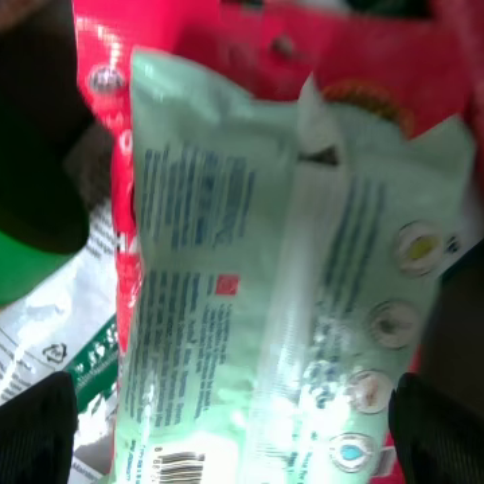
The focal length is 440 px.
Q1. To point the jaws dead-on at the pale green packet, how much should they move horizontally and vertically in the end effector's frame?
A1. The alignment correction needed for the pale green packet in the end effector's frame is 1 inch right and 1 inch up.

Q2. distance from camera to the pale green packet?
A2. By my estimate, the pale green packet is 4 inches from the camera.

